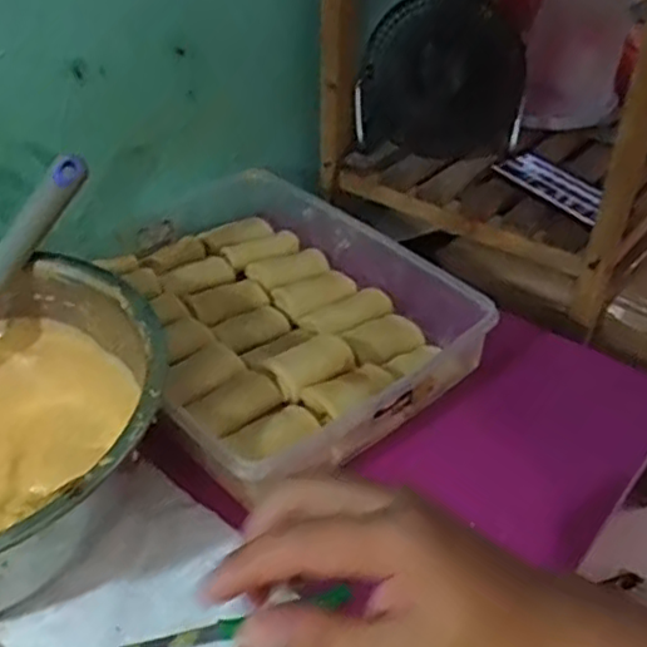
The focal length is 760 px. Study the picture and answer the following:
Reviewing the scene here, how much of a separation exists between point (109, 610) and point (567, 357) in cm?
44.3

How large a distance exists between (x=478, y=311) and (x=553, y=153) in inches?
18.39

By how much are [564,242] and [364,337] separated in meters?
0.268

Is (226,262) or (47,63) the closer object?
(47,63)

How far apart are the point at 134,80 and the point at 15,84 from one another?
0.125 m

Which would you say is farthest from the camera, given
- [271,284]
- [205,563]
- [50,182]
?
[271,284]

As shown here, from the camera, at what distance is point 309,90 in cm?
96.4

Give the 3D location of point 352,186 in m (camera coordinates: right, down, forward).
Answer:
(0.037, -0.173, 0.965)

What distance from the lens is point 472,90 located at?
103.4cm

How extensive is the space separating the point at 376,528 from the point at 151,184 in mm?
591

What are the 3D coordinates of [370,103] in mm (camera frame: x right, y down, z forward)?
(63, -296, 1031)

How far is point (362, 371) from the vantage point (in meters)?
0.640

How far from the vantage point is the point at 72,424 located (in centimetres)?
56.8

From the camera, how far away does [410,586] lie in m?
0.289

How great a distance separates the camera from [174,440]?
59.8 cm

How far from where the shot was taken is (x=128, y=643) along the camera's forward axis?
1.604 ft

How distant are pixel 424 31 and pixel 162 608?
736 millimetres

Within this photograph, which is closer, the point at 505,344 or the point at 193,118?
the point at 505,344

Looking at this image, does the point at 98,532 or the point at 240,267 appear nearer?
the point at 98,532

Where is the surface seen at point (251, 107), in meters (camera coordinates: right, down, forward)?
(-0.094, -0.281, 0.997)

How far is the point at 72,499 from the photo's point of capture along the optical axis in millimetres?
436

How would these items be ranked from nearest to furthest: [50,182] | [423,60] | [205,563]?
[205,563]
[50,182]
[423,60]

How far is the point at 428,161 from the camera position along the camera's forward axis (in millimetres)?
922
